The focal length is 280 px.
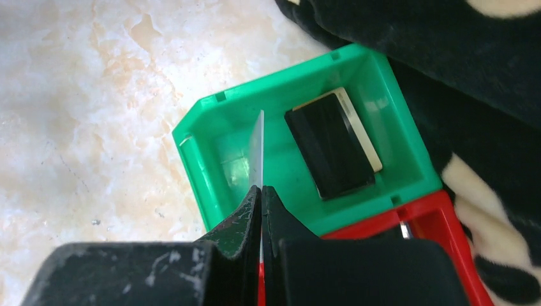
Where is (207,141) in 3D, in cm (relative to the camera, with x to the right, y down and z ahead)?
(-5.9, -1.3, 25.5)

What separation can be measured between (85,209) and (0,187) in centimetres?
9.1

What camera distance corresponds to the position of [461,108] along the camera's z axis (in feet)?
0.51

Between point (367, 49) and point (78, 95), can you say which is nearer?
point (367, 49)

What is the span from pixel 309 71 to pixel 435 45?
80mm

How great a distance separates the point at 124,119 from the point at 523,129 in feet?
1.01

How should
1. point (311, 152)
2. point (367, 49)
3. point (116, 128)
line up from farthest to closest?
point (116, 128) > point (311, 152) > point (367, 49)

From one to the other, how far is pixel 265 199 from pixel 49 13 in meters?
0.34

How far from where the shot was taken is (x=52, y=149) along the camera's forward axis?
278 millimetres

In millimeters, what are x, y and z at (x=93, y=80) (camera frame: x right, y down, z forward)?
(-185, -77, 285)

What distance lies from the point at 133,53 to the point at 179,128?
0.393ft

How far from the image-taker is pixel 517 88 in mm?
123

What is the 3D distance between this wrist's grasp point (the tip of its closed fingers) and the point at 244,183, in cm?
12.3

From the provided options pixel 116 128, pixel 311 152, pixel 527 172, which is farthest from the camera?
pixel 116 128

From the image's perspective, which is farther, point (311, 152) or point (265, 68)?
point (265, 68)

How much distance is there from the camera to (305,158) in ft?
0.83

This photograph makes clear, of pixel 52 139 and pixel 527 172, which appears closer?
pixel 527 172

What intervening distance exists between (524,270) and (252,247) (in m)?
0.16

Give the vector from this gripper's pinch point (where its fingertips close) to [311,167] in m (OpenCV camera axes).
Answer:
(0.041, -0.008, 0.104)

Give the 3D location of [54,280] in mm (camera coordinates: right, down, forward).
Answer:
(-25, 14, 31)

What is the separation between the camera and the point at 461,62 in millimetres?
139

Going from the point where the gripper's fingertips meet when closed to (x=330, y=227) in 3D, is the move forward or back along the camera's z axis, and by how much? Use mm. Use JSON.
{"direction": "forward", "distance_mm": 40}

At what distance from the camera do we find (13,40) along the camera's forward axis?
291mm

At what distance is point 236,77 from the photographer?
282mm

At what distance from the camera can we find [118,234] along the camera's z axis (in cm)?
26.8

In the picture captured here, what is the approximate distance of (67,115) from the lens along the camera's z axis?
281 millimetres

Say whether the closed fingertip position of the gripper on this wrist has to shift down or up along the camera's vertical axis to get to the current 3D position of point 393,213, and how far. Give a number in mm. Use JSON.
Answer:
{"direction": "down", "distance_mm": 20}
